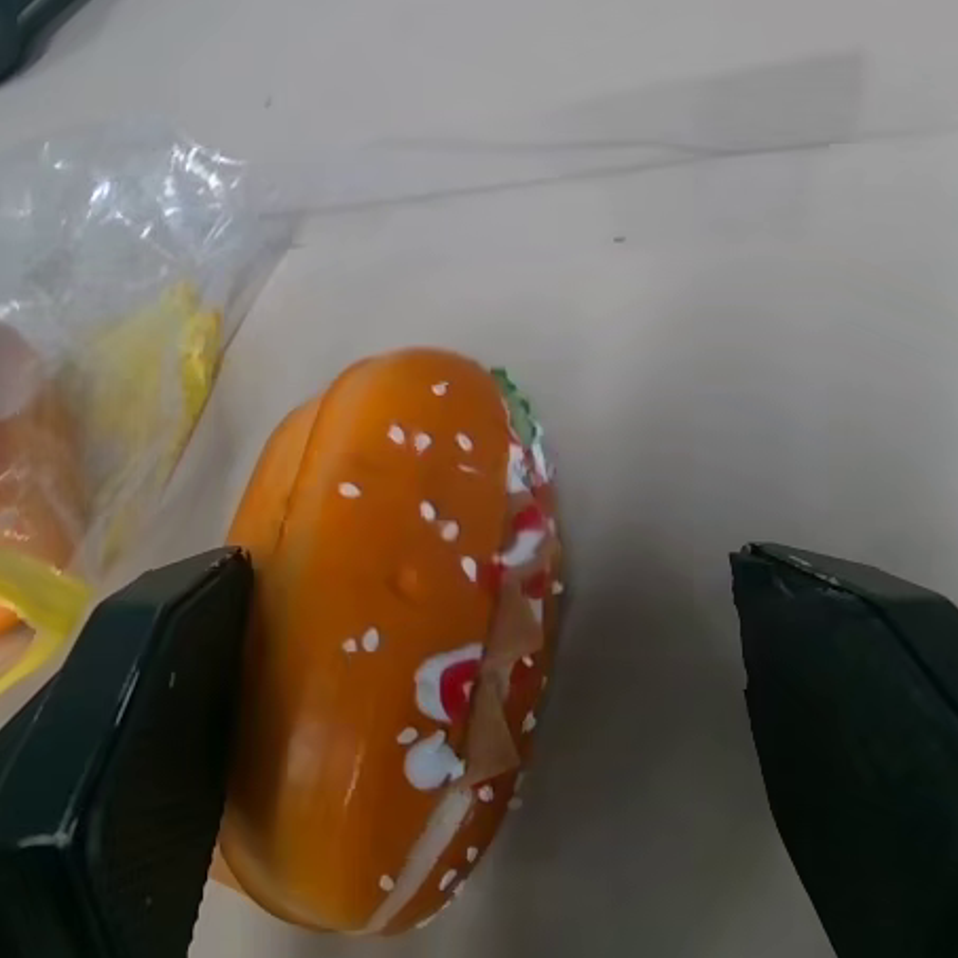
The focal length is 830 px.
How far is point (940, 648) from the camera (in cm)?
6.5
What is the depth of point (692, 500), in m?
0.123
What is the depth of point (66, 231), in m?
0.231
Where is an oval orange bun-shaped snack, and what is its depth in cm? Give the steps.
Pixel: (396, 508)
Edge pixels: (383, 934), (402, 351)
Size in the image = √((402 - 383)² + (934 - 351)²) = 583 px
Physical size ≈ 6.7 cm
Distance = focal length · physical size / size in the image = 830 · 6.7 / 583 = 9.5 cm
